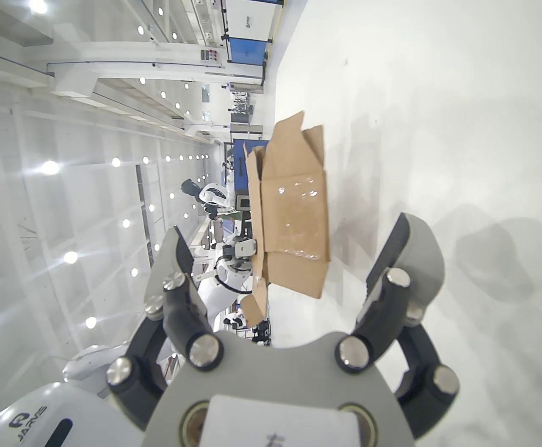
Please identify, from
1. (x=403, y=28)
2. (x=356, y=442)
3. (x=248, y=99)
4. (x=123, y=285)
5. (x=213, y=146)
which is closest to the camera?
(x=356, y=442)

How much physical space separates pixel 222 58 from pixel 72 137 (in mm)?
3748

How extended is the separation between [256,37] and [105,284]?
6.600 meters

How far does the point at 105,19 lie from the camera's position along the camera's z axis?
3616mm

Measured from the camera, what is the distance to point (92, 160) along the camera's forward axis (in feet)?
14.565

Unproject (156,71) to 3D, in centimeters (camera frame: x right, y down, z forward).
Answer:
(-274.9, -329.9, 437.0)

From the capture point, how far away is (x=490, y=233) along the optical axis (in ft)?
0.323

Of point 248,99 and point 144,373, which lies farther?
point 248,99

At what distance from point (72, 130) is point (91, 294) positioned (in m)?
3.621

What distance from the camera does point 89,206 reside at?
4.358 metres

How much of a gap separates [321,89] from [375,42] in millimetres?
133

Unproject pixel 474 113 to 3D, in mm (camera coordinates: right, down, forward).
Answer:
(105, -56, 104)

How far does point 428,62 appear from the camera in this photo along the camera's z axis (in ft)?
0.427

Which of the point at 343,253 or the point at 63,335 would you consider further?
the point at 63,335

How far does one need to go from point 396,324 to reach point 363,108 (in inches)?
8.13

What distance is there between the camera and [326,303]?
288 millimetres

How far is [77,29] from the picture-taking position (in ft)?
10.446

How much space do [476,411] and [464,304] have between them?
0.189ft

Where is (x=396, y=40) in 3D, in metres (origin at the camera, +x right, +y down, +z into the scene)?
(0.096, -0.144, 0.158)

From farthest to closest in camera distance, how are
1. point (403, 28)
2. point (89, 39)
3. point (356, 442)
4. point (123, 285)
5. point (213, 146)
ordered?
point (213, 146)
point (123, 285)
point (89, 39)
point (403, 28)
point (356, 442)

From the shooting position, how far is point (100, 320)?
4.421m

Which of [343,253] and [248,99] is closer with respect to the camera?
[343,253]

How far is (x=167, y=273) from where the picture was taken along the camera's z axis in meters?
0.091
